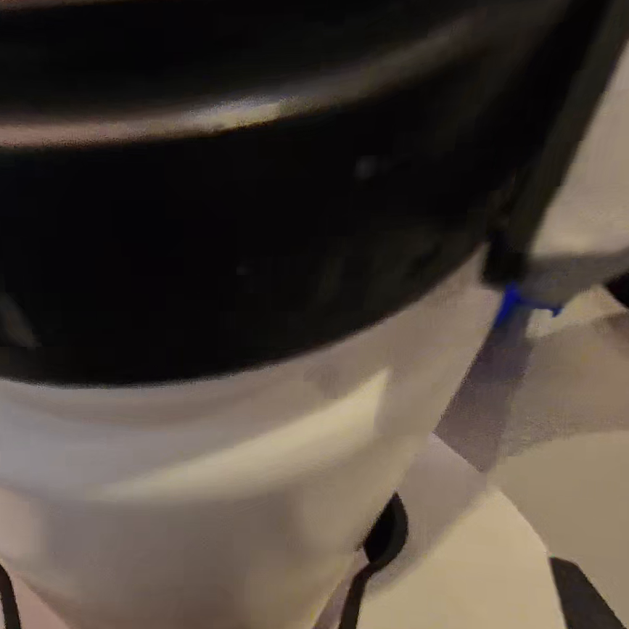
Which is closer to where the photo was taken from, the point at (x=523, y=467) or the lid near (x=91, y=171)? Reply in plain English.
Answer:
Checking the point at (x=523, y=467) against the lid near (x=91, y=171), the one with less depth is the lid near (x=91, y=171).
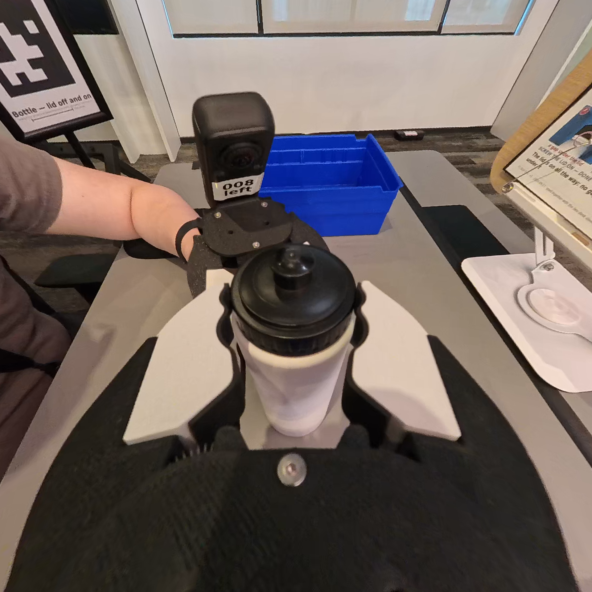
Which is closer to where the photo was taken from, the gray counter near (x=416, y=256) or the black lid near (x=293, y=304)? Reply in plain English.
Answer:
Checking the gray counter near (x=416, y=256) against the black lid near (x=293, y=304), the one with less depth is the black lid.
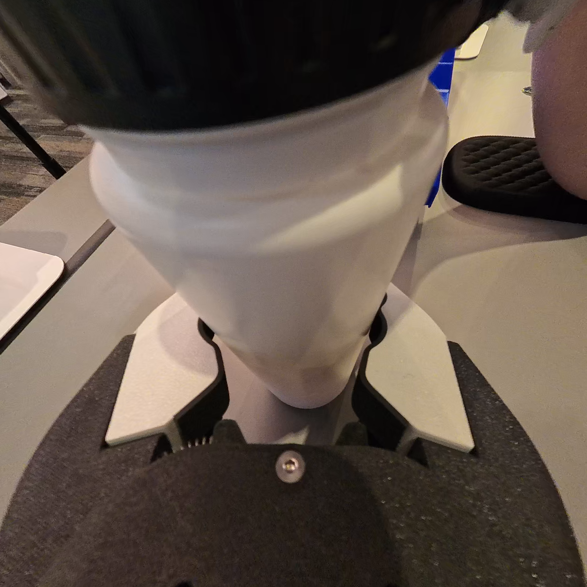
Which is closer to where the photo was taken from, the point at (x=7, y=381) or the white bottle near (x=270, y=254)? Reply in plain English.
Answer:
Checking the point at (x=7, y=381) against the white bottle near (x=270, y=254), the one with less depth is the white bottle near (x=270, y=254).
